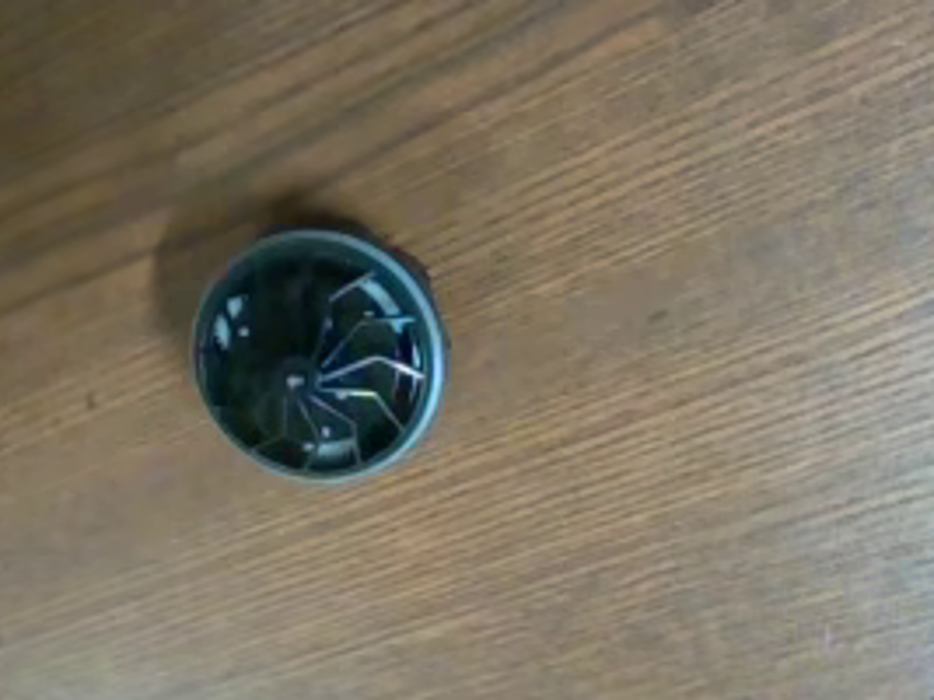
Prompt: How far should the jaws open to grab the black round wheel @ (320,344)?
Response: 0.051 m.

Prompt: Let me know the depth of the black round wheel @ (320,344).
Response: 0.229 m.

